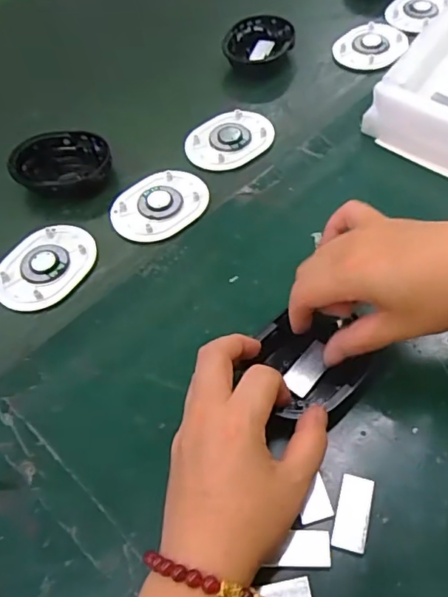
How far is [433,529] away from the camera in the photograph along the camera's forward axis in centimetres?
28.7

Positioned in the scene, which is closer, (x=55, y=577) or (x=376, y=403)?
(x=55, y=577)

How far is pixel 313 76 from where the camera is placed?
1.842ft

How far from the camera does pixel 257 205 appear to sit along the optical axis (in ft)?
1.472

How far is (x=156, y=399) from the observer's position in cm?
35.2

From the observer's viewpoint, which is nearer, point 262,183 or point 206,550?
point 206,550

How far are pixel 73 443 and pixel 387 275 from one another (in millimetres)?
227

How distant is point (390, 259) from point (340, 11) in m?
0.489

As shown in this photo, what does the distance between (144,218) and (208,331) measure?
5.17 inches

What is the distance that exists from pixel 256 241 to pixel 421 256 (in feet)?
0.575

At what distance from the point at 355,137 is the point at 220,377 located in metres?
0.305

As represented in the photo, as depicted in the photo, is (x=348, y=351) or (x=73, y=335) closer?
(x=348, y=351)

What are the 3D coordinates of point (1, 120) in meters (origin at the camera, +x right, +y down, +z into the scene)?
(-0.236, -0.189, 0.569)

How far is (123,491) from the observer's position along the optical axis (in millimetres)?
318

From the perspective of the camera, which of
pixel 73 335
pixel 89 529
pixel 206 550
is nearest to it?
pixel 206 550

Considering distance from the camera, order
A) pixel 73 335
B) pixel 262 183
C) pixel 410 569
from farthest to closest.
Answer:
pixel 262 183 → pixel 73 335 → pixel 410 569

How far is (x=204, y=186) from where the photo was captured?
47.4 centimetres

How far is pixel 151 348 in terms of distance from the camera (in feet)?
1.234

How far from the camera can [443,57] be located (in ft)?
1.668

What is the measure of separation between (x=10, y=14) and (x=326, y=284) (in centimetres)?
64.1

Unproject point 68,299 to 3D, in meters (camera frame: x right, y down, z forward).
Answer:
(-0.123, 0.001, 0.413)

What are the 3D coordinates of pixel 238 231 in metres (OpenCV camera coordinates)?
(0.012, -0.056, 0.435)

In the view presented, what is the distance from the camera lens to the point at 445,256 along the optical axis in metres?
0.273
